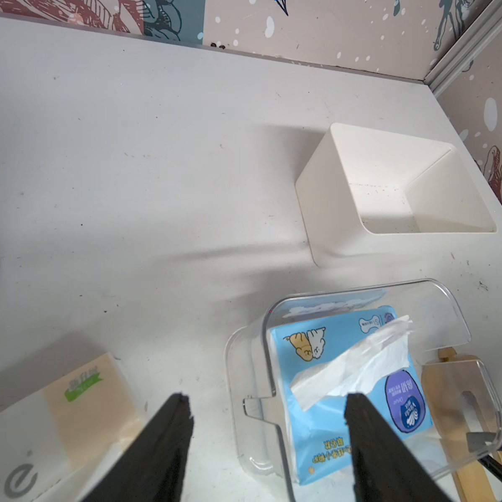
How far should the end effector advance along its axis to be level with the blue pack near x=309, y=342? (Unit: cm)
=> 10.6 centimetres
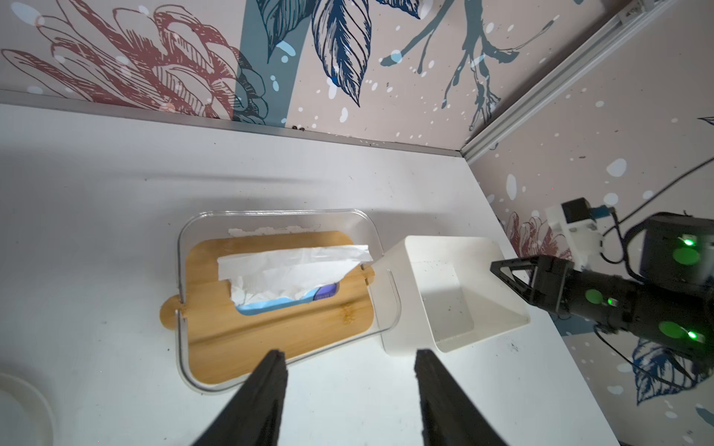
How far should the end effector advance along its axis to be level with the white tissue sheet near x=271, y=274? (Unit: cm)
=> 9.3 centimetres
